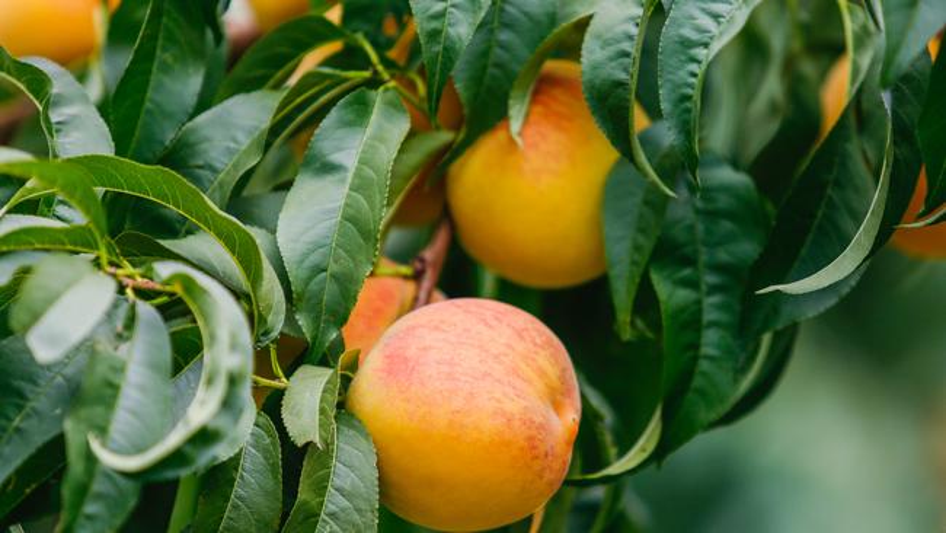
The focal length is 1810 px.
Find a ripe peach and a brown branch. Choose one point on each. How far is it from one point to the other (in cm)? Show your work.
Ripe peach: pixel (537, 190), depth ≈ 58.7 cm
Brown branch: pixel (431, 262), depth ≈ 61.7 cm
Offset across the image ≈ 4.2 cm
Depth offset = 61.7 - 58.7 = 3.0 cm
Total distance = √(offset across the image² + depth offset²) = √(4.2² + 3.0²) = 5.2 cm
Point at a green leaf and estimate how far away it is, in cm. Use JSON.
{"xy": [706, 297], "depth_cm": 56.2}
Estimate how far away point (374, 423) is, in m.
0.512
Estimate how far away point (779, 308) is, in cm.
55.4
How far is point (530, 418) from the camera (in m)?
0.513
